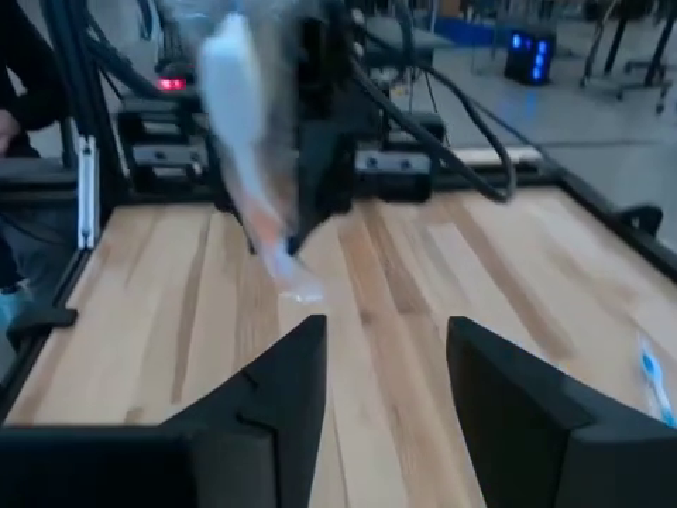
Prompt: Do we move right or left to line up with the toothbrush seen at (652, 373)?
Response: Right

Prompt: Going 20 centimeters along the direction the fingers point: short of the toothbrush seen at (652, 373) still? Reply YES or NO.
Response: YES

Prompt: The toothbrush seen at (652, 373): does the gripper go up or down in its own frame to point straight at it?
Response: Down

